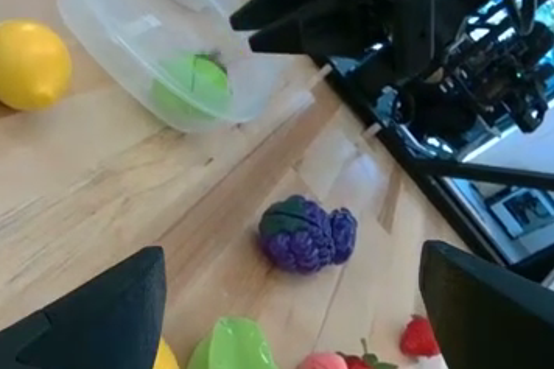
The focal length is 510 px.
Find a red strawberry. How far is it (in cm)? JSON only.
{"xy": [417, 344], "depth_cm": 41.9}
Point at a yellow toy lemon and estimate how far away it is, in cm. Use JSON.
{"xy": [24, 56], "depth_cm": 23.9}
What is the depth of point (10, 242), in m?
0.218
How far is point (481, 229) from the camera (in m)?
0.806
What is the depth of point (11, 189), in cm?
23.5
